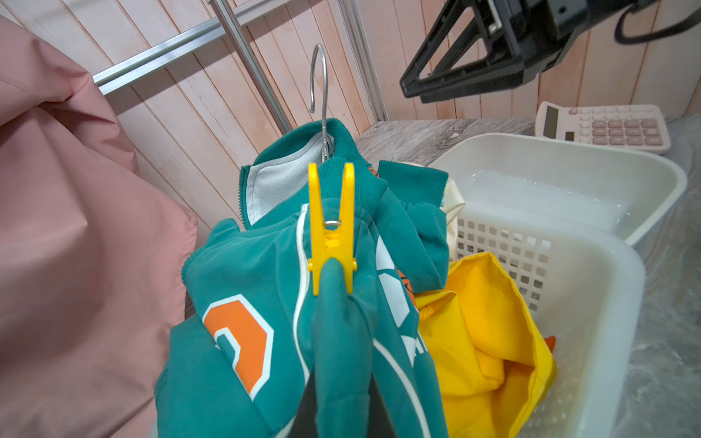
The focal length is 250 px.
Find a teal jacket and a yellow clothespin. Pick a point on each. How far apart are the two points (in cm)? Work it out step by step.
Teal jacket: at (266, 332), depth ~ 12.2 cm
Yellow clothespin: at (332, 242), depth ~ 9.7 cm
Difference in the image plane ~ 5.5 cm
Depth difference = 12.2 - 9.7 = 2.5 cm
Straight-line distance = sqrt(difference in the image plane**2 + depth difference**2) = sqrt(5.5**2 + 2.5**2) = 6.0 cm
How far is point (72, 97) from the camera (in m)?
0.337
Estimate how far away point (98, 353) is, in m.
0.229
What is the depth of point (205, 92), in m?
0.554
